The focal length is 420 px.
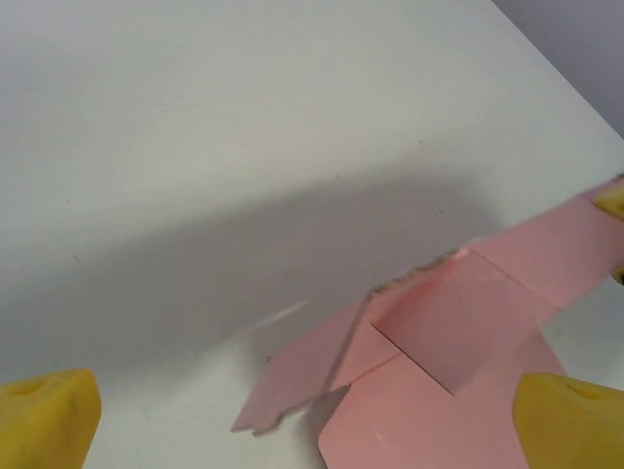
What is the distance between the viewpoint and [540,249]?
0.16 m

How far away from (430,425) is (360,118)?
250 millimetres

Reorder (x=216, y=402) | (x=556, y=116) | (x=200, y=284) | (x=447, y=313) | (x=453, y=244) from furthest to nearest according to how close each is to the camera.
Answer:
(x=556, y=116)
(x=453, y=244)
(x=200, y=284)
(x=216, y=402)
(x=447, y=313)

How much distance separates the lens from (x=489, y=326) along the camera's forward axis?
0.14 meters

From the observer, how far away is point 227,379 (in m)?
0.22

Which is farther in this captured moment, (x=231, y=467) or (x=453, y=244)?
(x=453, y=244)

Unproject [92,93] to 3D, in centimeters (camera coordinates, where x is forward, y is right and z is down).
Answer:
(27.5, -14.9, -9.5)

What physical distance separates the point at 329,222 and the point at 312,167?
48 millimetres

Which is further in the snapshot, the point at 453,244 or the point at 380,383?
the point at 453,244

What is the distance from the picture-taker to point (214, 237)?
0.26 meters

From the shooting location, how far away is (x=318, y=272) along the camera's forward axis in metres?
0.28

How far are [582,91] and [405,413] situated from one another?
56.1cm

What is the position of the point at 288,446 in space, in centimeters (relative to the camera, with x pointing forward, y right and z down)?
(22.0, -1.3, 11.3)

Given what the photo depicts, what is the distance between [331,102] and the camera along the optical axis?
366 millimetres

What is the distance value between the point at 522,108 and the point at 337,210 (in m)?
0.32

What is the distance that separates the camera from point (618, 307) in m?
0.39

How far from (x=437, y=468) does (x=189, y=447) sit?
0.479 feet

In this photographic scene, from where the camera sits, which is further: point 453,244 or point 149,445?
point 453,244

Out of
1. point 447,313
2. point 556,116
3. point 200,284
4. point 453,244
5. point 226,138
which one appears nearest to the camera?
point 447,313

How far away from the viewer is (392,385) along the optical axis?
10.24 inches

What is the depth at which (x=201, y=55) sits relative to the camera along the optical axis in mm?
331

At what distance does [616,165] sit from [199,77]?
0.50m

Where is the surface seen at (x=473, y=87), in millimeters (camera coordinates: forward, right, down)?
(473, 182, -166)
